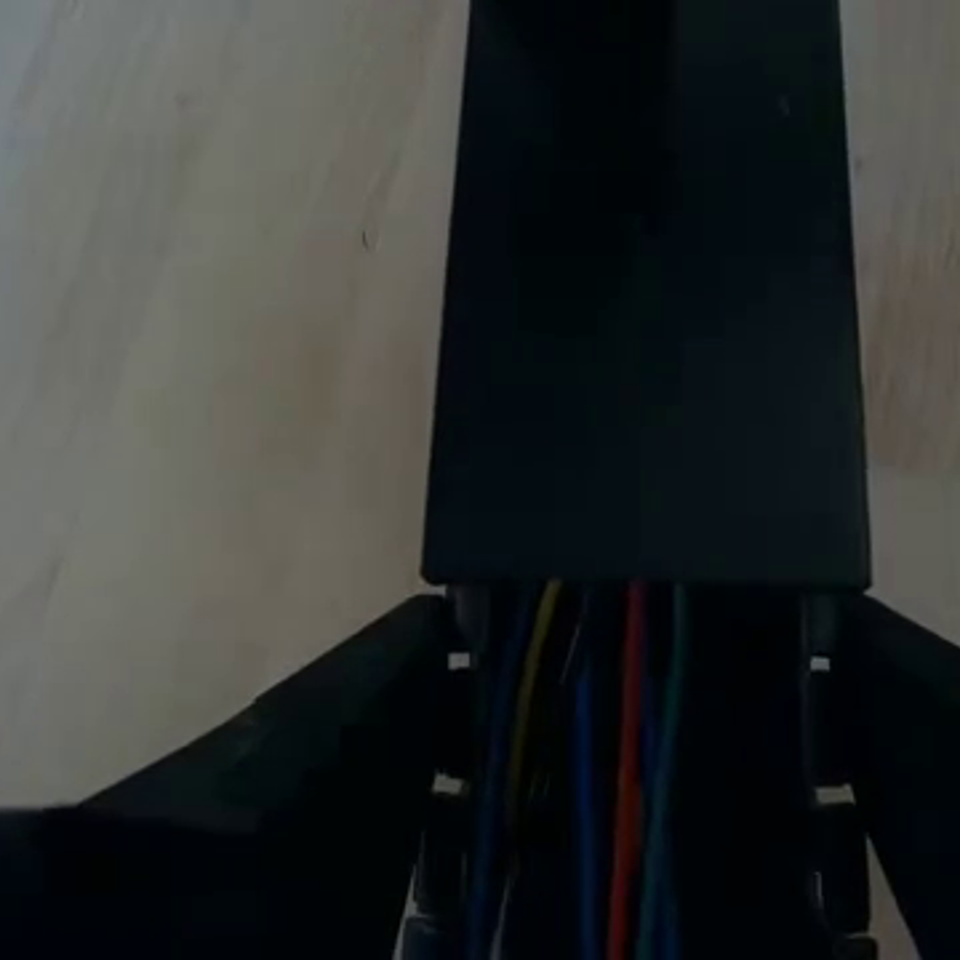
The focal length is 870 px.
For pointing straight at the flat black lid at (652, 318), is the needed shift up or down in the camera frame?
Up
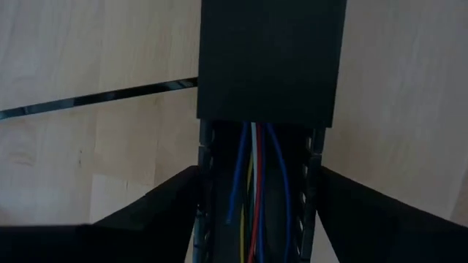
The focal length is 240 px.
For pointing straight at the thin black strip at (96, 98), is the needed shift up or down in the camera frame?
Up
